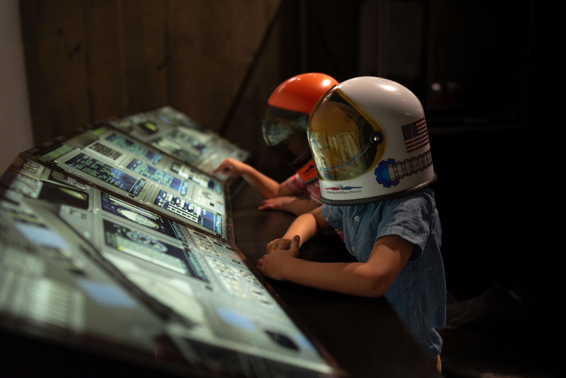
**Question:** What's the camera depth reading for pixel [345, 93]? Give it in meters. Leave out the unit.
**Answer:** 1.30

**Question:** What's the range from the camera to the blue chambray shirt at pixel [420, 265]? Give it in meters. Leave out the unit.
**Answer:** 1.33

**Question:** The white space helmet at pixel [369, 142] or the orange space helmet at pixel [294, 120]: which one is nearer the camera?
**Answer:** white space helmet

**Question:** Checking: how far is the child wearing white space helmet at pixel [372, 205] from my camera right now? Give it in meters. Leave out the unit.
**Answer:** 1.36

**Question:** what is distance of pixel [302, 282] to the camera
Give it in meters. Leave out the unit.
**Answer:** 1.25

